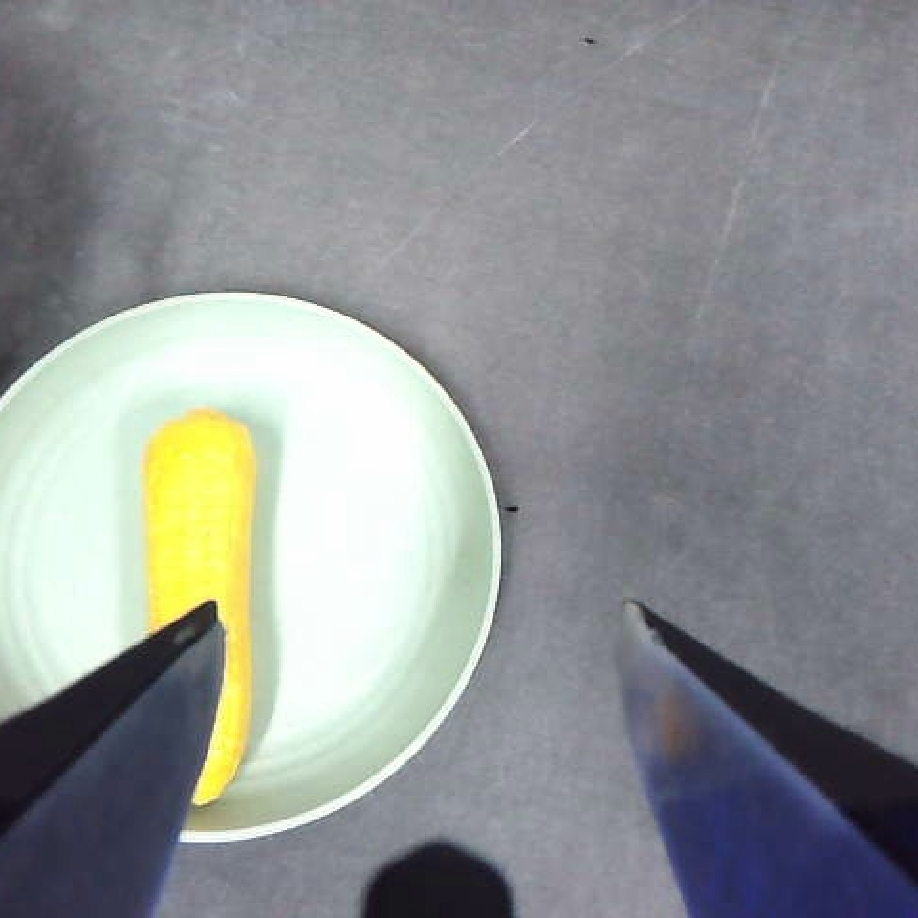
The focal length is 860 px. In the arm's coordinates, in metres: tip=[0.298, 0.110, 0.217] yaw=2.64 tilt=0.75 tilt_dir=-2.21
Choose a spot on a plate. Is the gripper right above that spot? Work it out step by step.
Plate: pixel (410, 519)
Where the gripper would land: (347, 721)
Error right in the picture ≈ 0.022 m
Error up in the picture ≈ 0.078 m
Picture right, in the arm's axes = (cos(yaw), sin(yaw)) = (cos(2.64), sin(2.64)) = (-0.877, 0.481)
Picture up, in the arm's axes = (-sin(yaw), cos(yaw)) = (-0.481, -0.877)
Move = error right × picture right + error up × picture up = 0.022 × (-0.877, 0.481) + 0.078 × (-0.481, -0.877) = (-0.057, -0.058) m
Target = tip + move = (0.298, 0.110) + (-0.057, -0.058) = (0.241, 0.052) m
Length of the move = √((-0.057)² + (-0.058)²) = 0.081 m
Lined up (within 0.02 m)? 0.081 ≥ 0.02, so no
